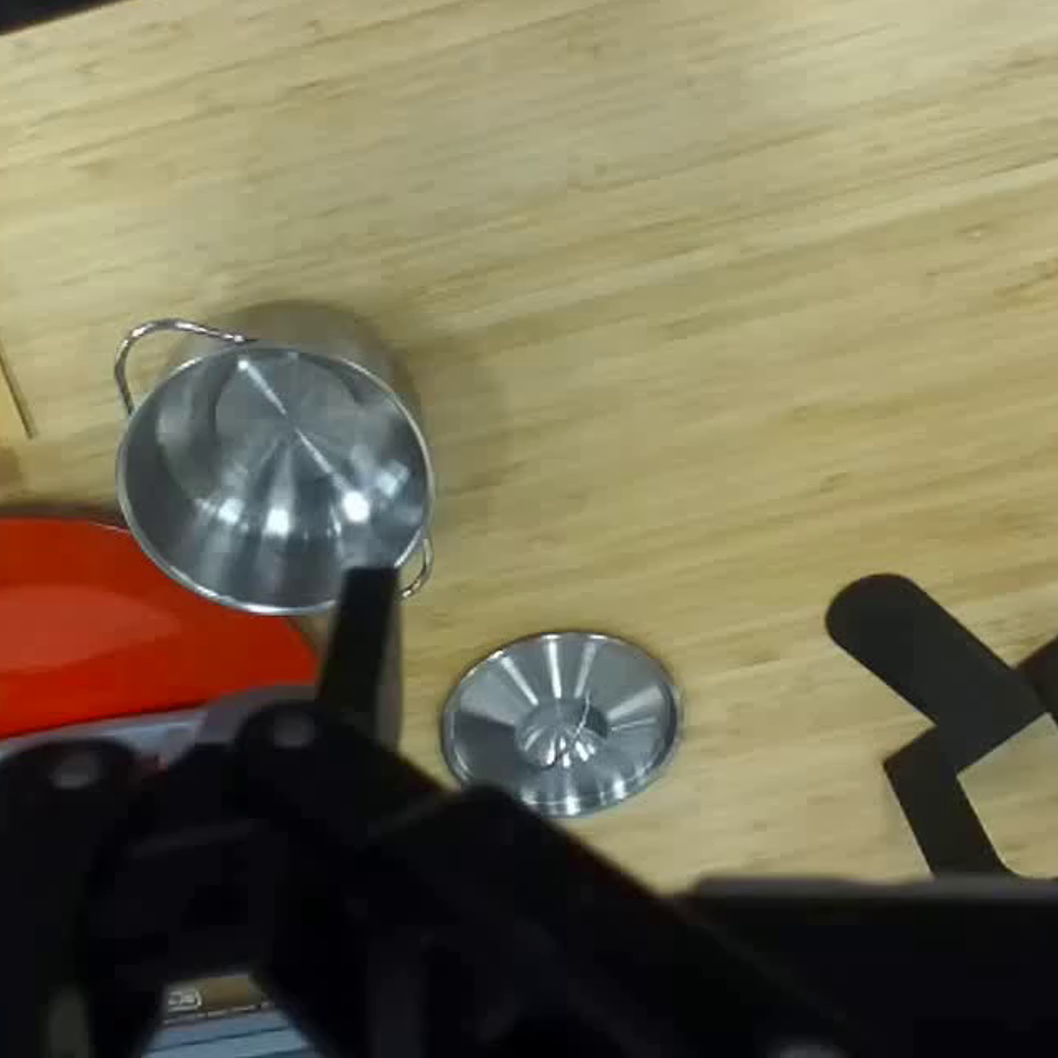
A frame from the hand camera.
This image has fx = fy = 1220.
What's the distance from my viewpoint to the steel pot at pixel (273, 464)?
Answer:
Around 20.8 inches
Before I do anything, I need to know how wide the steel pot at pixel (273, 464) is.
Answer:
Around 4.8 inches
